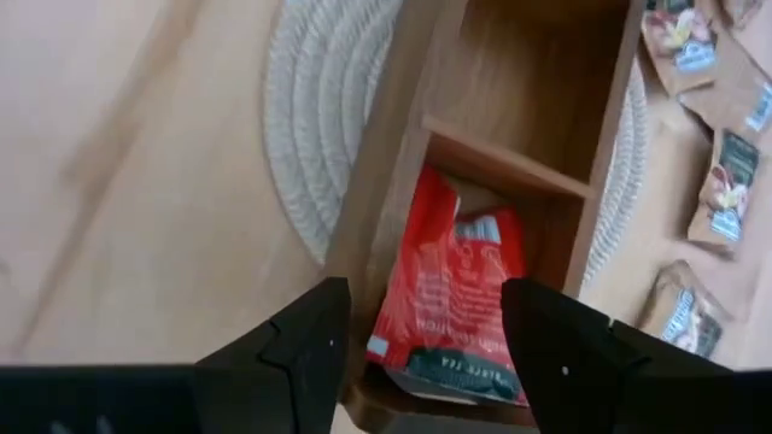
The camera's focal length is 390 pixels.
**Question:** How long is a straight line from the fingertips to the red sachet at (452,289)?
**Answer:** approx. 0.02 m

